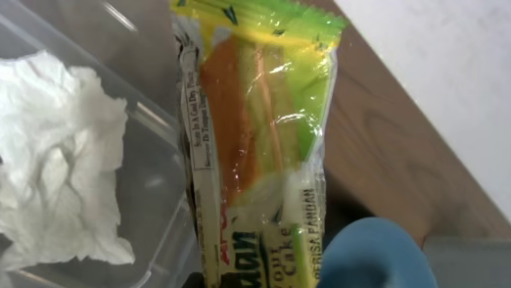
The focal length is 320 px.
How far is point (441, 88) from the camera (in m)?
0.419
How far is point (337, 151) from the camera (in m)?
0.338
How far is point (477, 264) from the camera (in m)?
0.352
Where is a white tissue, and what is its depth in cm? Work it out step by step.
Location: (34, 104)
Edge pixels: (9, 59), (18, 268)
Apparent span = √((18 - 9)² + (268 - 59)²) = 209 px
Physical span ≈ 10.7 cm
Distance from the camera = focal length × physical span / apparent span = 320 × 10.7 / 209 = 16.4 cm
